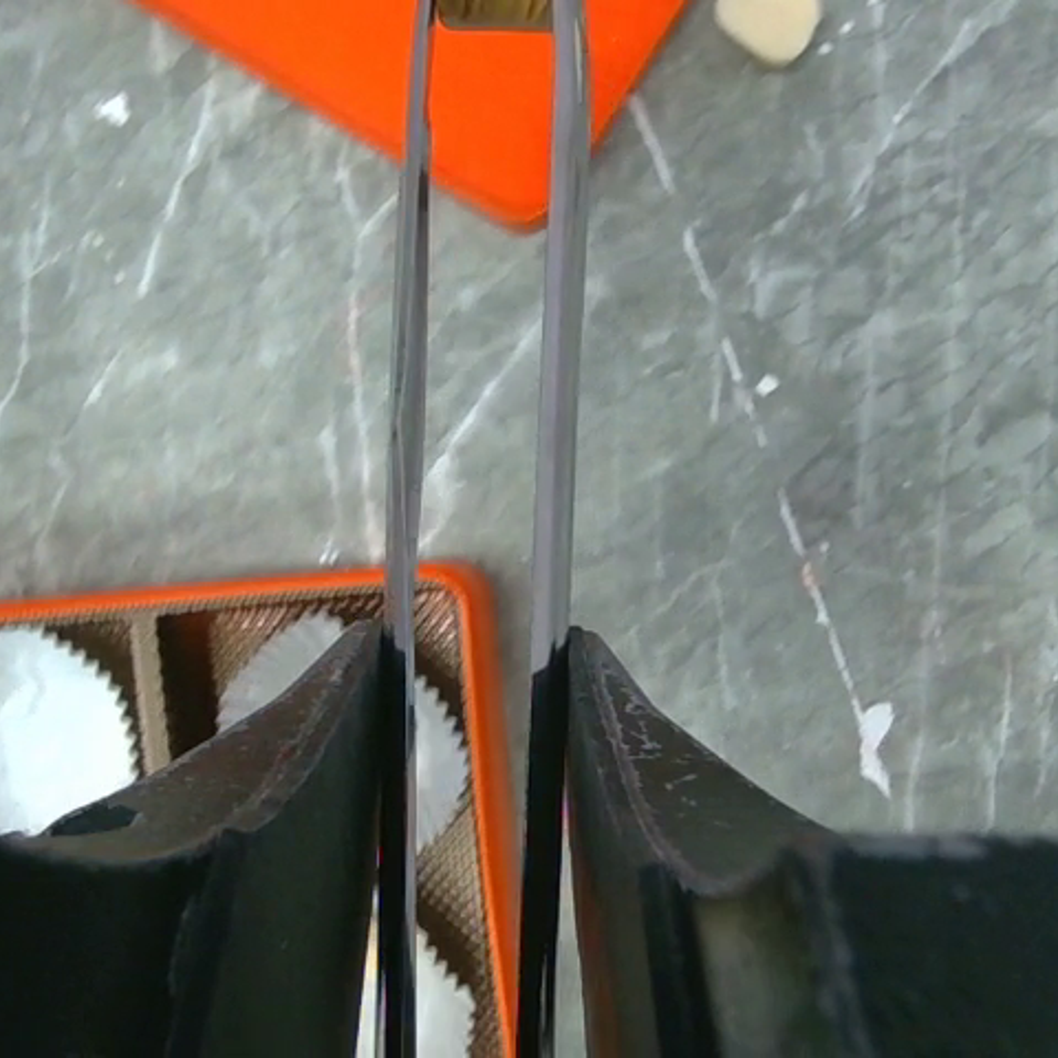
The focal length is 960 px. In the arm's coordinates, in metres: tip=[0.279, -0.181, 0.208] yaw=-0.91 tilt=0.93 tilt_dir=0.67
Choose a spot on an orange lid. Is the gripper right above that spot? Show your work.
Orange lid: pixel (320, 45)
Spot straight below the gripper: (514, 605)
Gap right in the picture ≈ -0.072 m
Gap up in the picture ≈ 0.203 m
Picture right, in the arm's axes = (cos(yaw), sin(yaw)) = (cos(-0.91), sin(-0.91)) = (0.614, -0.790)
Picture up, in the arm's axes = (-sin(yaw), cos(yaw)) = (0.790, 0.614)
Move = gap right * picture right + gap up * picture up = -0.072 * (0.614, -0.790) + 0.203 * (0.790, 0.614) = (0.116, 0.182) m
Target = tip + move = (0.279, -0.181) + (0.116, 0.182) = (0.395, 0.001) m
Length of the move = sqrt(0.116^2 + 0.182^2) = 0.216 m
Lined up (within 0.02 m)? 0.216 >= 0.02, so no
